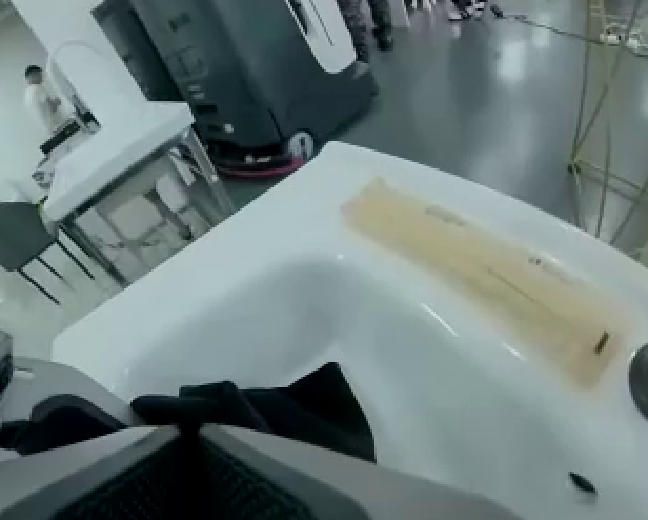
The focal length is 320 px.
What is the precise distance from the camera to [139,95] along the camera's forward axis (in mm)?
1239

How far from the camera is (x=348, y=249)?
26.9 cm

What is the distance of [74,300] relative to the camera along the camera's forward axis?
1.694 meters

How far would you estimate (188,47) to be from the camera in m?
1.042

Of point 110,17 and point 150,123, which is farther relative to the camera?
point 110,17

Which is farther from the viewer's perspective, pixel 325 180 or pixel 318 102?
pixel 318 102

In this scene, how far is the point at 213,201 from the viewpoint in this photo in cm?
147.7

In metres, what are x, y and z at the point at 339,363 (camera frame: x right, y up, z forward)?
(0.018, -0.099, 0.314)

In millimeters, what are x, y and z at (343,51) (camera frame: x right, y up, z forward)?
(138, 874, 1297)

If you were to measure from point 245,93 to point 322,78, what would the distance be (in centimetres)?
33.8

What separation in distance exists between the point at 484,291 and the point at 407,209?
3.58 inches

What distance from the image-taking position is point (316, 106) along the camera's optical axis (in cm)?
129.3

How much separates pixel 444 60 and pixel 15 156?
499.8 centimetres

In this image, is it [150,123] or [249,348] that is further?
[150,123]

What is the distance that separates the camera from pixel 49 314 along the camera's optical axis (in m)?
1.652

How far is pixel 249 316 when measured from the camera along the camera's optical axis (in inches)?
11.11

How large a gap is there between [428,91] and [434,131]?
1.301ft
